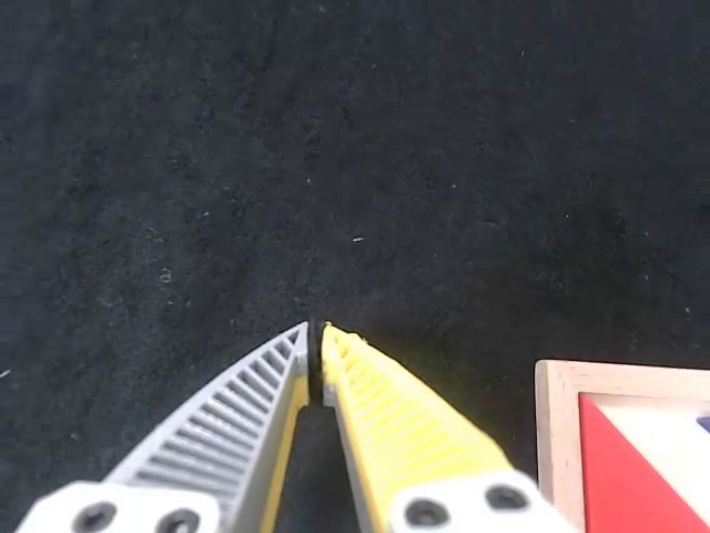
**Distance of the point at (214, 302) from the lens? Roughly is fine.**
17 centimetres

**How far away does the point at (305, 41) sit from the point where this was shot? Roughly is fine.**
20 centimetres

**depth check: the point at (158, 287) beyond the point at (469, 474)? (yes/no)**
Yes

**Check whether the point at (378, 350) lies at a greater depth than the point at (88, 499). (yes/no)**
Yes

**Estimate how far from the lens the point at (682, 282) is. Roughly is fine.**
19 centimetres

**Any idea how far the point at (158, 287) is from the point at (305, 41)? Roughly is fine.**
11 centimetres

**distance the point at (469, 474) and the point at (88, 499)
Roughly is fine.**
6 centimetres

